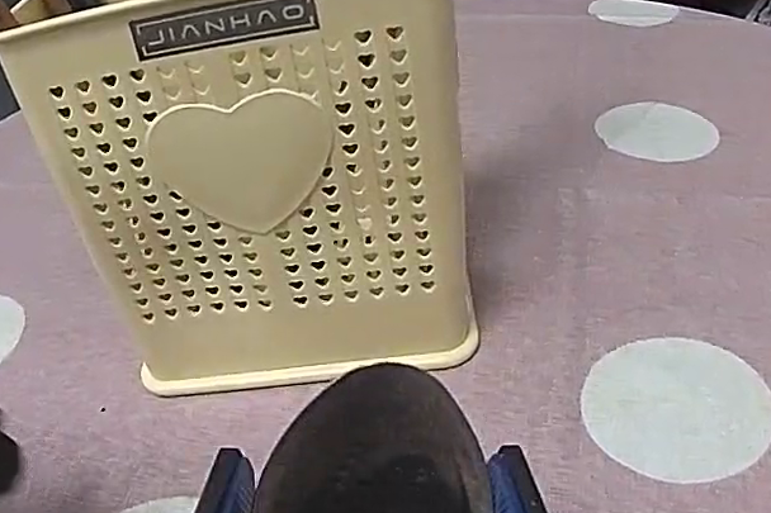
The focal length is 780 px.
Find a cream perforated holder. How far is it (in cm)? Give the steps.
Pixel: (244, 131)
Opposite edges: (53, 177), (458, 135)
Size in the image = √((458 - 53)² + (177 - 135)²) = 407 px
True size ≈ 13.0 cm
Distance = focal length × true size / size in the image = 780 × 13.0 / 407 = 24.9 cm
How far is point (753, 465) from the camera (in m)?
0.230
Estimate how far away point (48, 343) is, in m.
0.335
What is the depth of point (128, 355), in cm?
32.1
